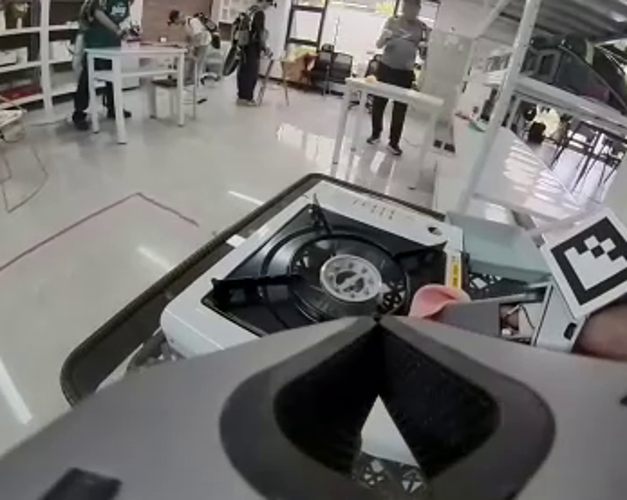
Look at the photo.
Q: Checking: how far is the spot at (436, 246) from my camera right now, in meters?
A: 0.349 meters.
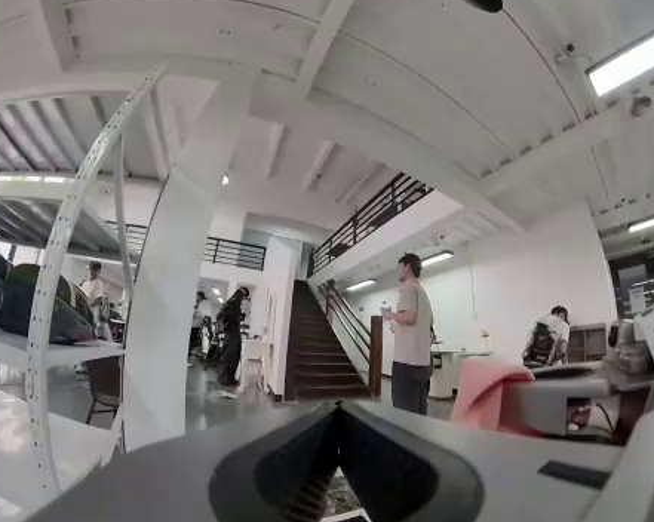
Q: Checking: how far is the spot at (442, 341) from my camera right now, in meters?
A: 3.194 meters.
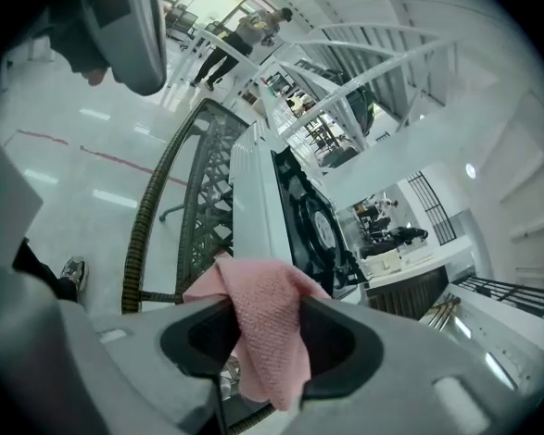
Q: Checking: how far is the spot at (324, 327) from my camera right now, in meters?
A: 0.070 meters.
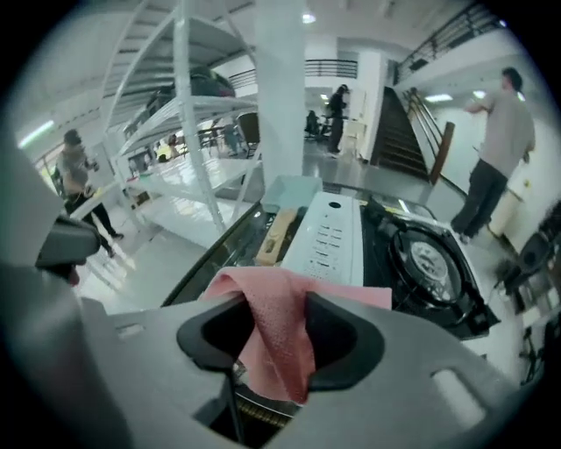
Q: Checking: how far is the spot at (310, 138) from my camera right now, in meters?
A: 3.546 meters.
